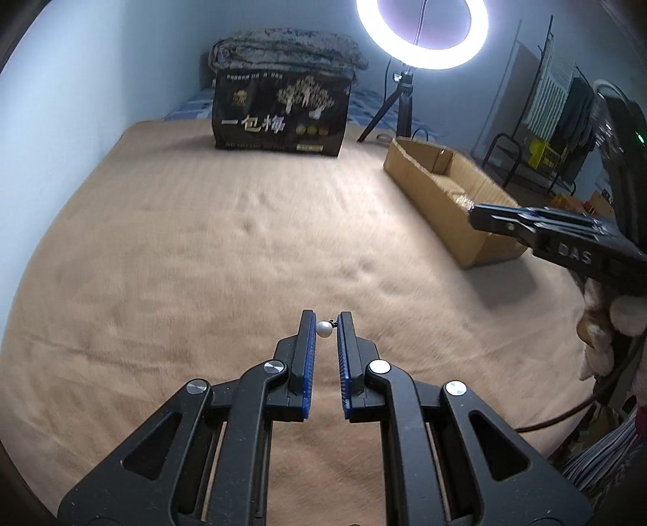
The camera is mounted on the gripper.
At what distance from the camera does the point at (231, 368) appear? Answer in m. Its depth is about 0.163 m.
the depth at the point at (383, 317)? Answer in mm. 216 mm from the camera.
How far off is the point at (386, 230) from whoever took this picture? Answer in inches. 11.8 in from the camera.
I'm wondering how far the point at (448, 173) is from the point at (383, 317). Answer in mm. Roughly 393 mm in a straight line.
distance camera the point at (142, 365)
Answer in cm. I'd estimate 14.3 cm.
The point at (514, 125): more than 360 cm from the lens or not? no
